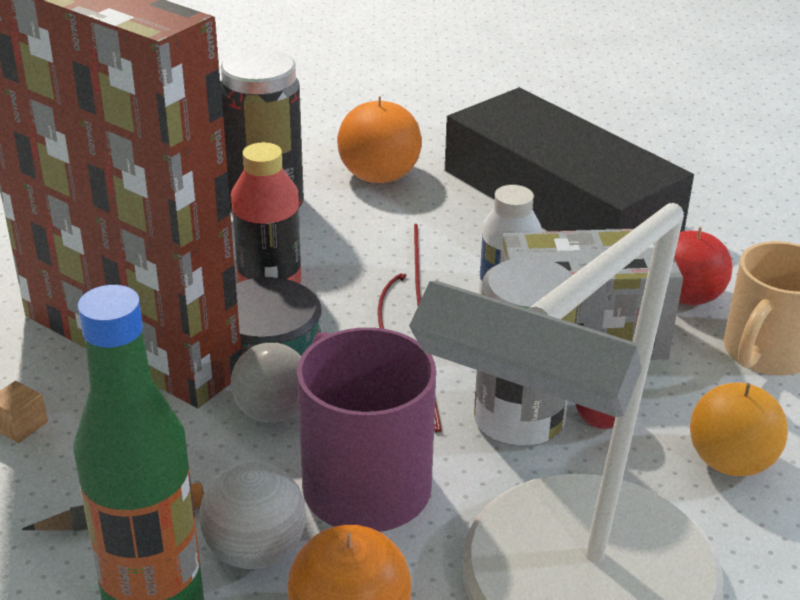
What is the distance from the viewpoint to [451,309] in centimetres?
51.2

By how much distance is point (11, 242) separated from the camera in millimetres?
962

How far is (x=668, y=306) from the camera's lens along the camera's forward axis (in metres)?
0.940

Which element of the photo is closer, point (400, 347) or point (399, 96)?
point (400, 347)

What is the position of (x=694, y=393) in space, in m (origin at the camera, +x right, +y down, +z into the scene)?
(0.220, 0.070, 0.938)

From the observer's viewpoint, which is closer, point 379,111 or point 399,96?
point 379,111

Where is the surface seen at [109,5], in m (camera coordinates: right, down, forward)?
(-0.183, -0.185, 0.790)

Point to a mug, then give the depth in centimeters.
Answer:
(766, 309), 91.2 centimeters

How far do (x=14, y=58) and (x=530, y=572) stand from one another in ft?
1.567

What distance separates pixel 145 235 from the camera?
0.851 m

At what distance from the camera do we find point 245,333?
0.933 m

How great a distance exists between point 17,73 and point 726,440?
0.535 meters

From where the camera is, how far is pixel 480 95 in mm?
1331

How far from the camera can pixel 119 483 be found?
0.663 m

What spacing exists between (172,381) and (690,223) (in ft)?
1.621

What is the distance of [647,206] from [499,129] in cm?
16.4

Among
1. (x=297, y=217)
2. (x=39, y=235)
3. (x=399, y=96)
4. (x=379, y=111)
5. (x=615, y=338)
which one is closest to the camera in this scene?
(x=615, y=338)

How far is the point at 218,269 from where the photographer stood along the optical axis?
875 millimetres
